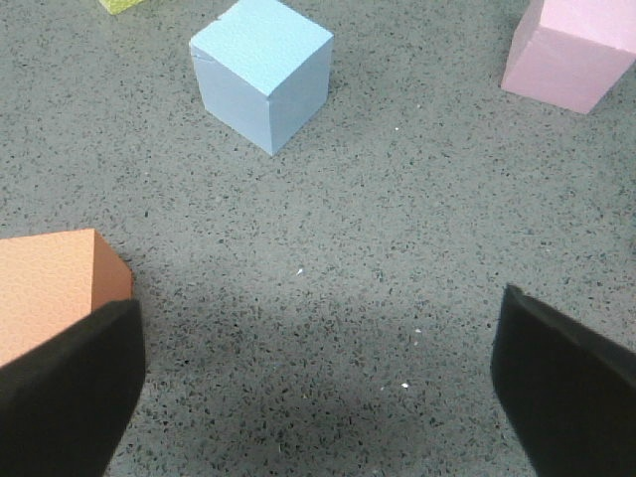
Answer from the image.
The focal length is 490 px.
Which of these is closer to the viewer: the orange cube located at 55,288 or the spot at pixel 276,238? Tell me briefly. Going with the orange cube located at 55,288.
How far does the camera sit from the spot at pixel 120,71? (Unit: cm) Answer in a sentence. The spot at pixel 120,71 sits about 34.0cm away.
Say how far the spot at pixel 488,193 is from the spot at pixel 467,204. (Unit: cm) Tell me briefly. Close to 1.7cm.
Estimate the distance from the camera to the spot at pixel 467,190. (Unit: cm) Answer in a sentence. I'd estimate 31.4cm.
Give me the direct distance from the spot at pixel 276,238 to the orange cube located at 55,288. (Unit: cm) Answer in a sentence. My estimate is 12.1cm.
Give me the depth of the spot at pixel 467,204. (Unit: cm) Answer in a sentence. I'd say 31.0cm.
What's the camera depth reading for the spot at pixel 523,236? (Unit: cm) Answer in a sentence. That's 30.2cm.
